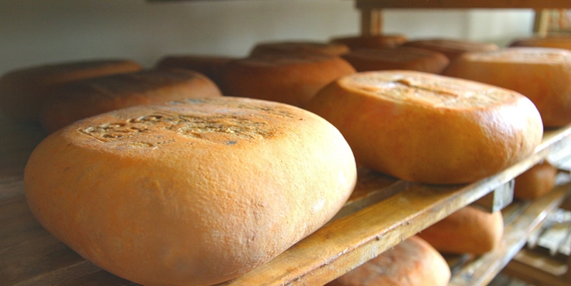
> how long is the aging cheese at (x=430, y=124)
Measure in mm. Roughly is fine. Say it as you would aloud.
two hundred seventy millimetres
